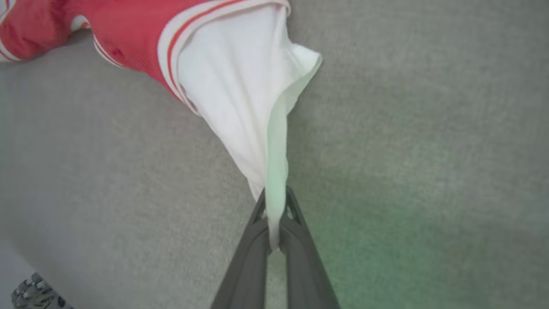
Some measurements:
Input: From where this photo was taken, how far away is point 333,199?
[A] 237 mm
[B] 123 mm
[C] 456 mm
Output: B
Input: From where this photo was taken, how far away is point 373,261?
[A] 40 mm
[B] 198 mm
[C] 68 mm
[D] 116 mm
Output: D
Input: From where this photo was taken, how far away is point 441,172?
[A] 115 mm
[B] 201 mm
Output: A
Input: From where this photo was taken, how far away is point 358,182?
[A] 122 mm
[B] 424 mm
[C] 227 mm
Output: A
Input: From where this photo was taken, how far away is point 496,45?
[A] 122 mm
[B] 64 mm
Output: A
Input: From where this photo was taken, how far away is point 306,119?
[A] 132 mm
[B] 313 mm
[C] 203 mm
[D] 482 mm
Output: A
